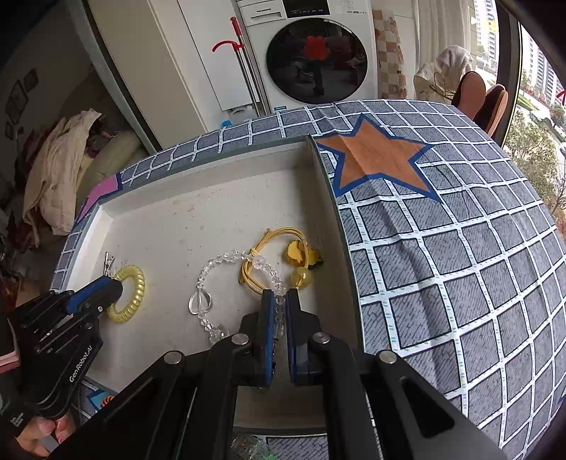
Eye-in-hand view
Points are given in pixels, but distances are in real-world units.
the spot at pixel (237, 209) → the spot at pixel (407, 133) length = 22.1 cm
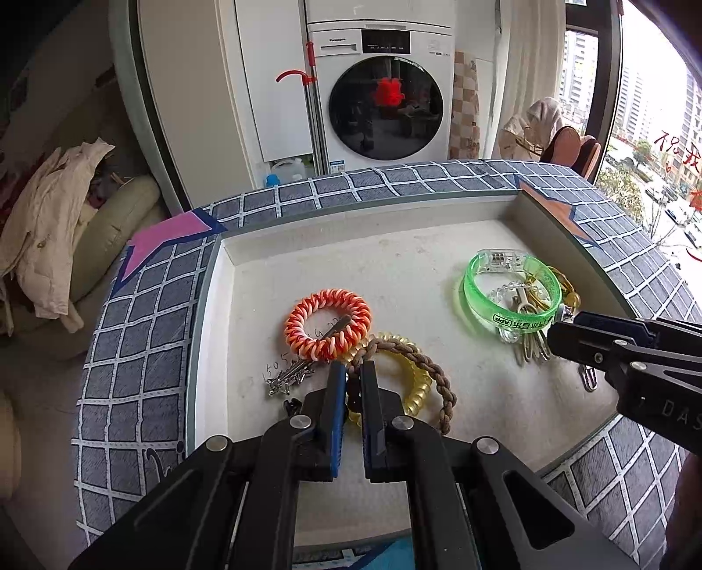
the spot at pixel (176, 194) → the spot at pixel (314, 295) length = 94.0 cm
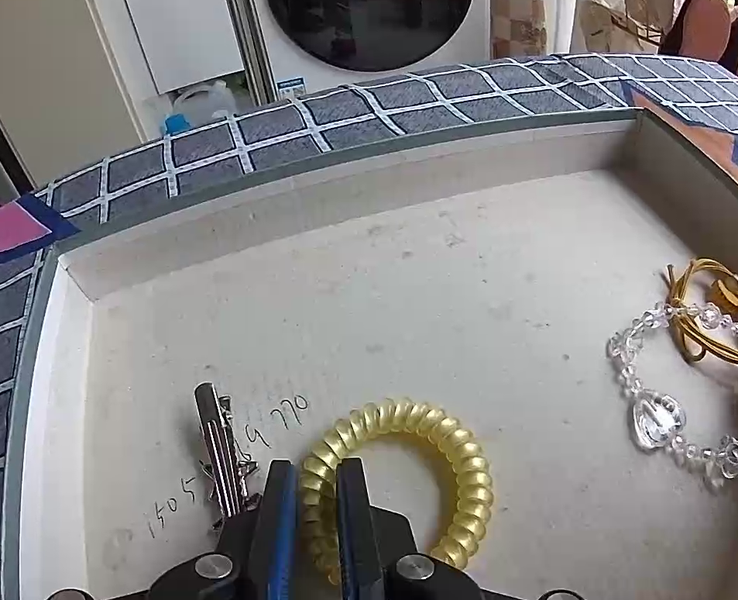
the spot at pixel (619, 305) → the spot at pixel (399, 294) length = 8.5 cm
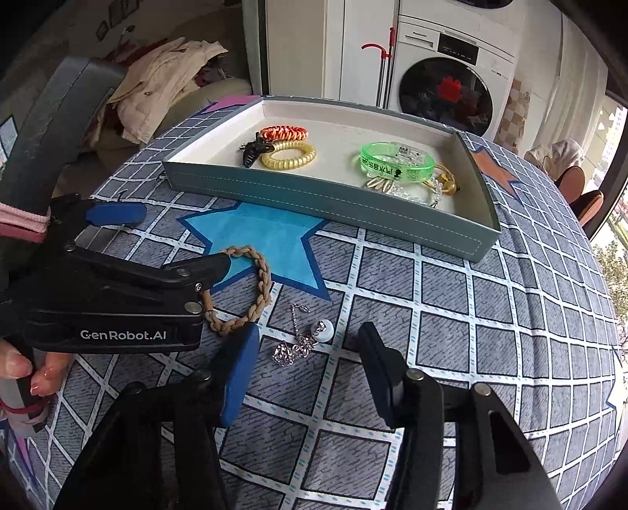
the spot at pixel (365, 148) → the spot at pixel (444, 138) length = 14.4 cm
